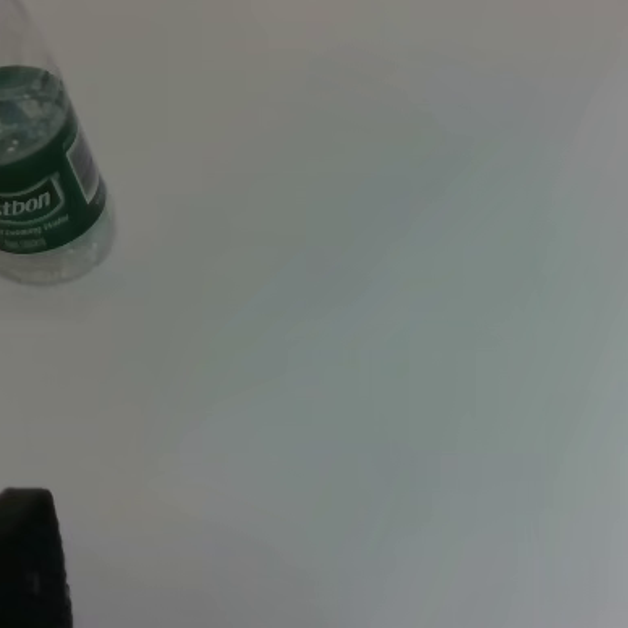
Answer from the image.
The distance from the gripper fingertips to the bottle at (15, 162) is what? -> 29.5 cm.
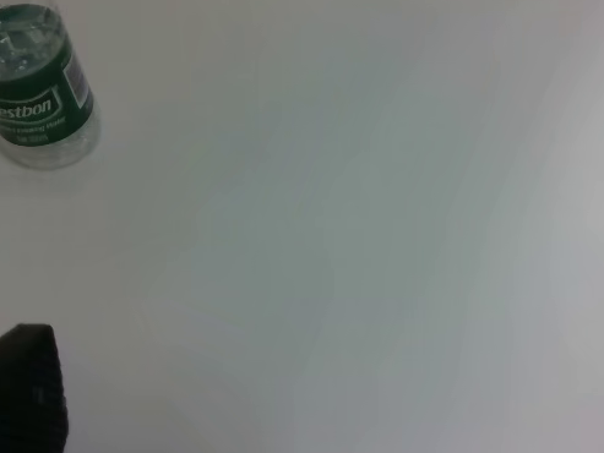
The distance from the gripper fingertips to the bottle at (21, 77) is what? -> 29.5 cm.
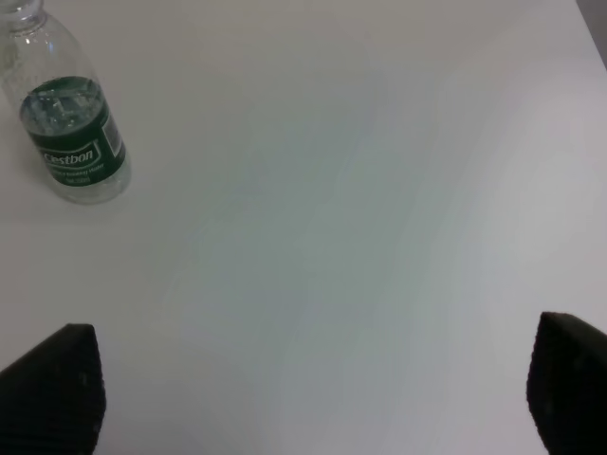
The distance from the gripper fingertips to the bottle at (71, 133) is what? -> 29.5 cm.
